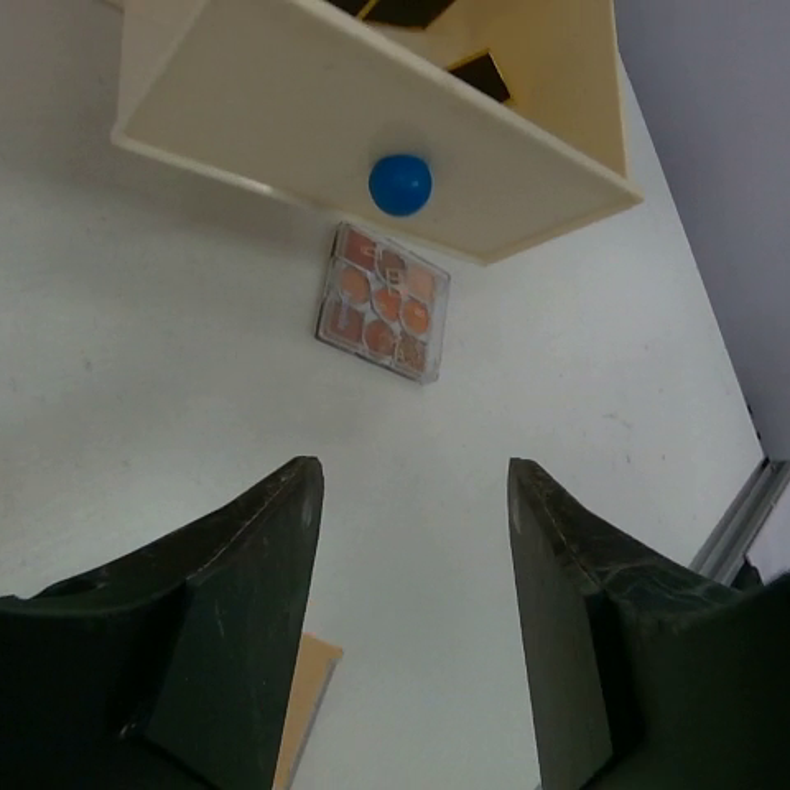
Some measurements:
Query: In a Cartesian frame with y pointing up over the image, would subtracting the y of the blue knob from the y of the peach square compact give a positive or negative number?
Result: Negative
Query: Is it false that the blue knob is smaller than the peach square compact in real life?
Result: No
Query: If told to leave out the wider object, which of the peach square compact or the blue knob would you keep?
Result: The blue knob
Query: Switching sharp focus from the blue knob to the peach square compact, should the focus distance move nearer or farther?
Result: Farther
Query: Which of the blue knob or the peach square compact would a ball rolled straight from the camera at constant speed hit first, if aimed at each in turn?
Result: The blue knob
